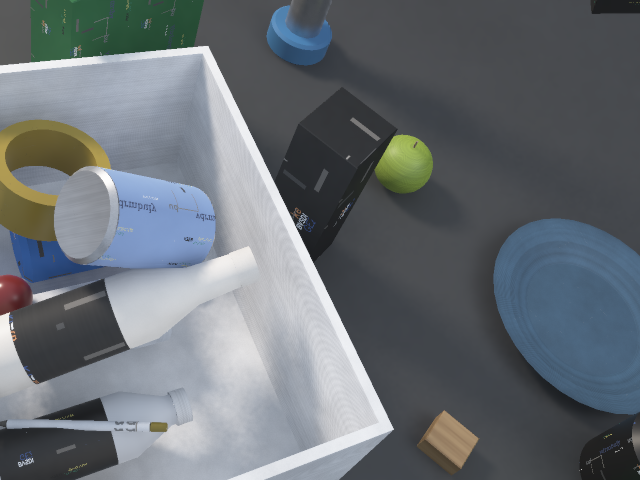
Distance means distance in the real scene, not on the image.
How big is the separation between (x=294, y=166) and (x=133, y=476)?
30.9 cm

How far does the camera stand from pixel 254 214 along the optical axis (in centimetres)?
69.8

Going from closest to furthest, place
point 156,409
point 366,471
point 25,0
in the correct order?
point 156,409
point 366,471
point 25,0

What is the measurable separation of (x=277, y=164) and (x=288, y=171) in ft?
0.62

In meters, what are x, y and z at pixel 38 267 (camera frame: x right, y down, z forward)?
(-0.253, 0.025, 0.688)

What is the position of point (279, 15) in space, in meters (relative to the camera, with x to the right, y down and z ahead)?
(-0.053, -0.292, 0.996)

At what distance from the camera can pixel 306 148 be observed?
0.69 metres

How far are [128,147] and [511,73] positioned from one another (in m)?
0.61

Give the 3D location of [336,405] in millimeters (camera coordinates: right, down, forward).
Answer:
(14, 136, 631)

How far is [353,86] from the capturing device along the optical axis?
1.02m

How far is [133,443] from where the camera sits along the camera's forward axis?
620 mm

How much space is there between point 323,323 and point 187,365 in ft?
0.58

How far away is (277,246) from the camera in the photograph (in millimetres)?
669

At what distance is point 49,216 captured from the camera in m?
0.64

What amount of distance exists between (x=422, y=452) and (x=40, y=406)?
0.36 meters

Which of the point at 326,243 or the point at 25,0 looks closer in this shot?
the point at 326,243

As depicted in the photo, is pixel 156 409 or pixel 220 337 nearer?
pixel 156 409

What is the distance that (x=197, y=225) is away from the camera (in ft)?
2.02

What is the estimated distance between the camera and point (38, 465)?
591 millimetres

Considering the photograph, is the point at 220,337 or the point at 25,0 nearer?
the point at 220,337

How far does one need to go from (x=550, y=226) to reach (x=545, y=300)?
10.1 cm

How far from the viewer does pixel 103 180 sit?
21.96 inches

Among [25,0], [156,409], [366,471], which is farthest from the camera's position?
[25,0]
